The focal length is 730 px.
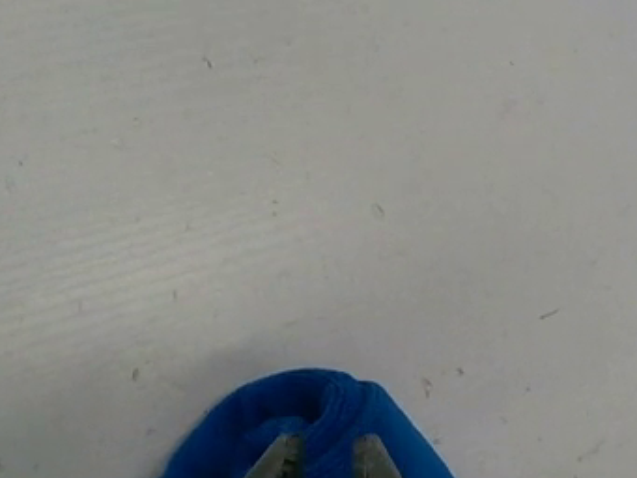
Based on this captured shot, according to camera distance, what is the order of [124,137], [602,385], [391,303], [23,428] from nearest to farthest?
[23,428]
[124,137]
[391,303]
[602,385]

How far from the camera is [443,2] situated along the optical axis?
0.290 meters

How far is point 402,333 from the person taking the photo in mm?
257

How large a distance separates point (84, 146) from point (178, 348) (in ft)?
0.220

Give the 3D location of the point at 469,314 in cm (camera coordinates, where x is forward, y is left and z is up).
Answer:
(26.8, -5.7, -2.8)

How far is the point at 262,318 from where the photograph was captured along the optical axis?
23.9cm

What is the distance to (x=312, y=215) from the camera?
0.829 feet

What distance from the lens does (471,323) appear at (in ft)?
0.879

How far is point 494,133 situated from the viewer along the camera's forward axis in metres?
0.288

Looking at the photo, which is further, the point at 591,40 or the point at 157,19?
the point at 591,40

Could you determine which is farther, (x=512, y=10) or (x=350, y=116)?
(x=512, y=10)

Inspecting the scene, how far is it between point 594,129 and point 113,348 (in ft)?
0.704

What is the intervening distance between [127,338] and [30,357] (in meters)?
0.027

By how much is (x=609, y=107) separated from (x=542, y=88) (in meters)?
0.036

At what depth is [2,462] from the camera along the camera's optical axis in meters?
0.204

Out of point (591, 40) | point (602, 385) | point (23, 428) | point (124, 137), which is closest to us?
point (23, 428)

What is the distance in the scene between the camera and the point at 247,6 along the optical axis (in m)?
0.258

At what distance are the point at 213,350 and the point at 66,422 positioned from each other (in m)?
0.048

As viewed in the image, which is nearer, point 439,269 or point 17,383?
point 17,383

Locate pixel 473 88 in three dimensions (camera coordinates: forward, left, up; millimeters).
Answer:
(288, -61, 58)

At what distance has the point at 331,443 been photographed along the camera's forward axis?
0.215 meters

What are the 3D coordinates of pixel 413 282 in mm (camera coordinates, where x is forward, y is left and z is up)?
(262, -35, -16)
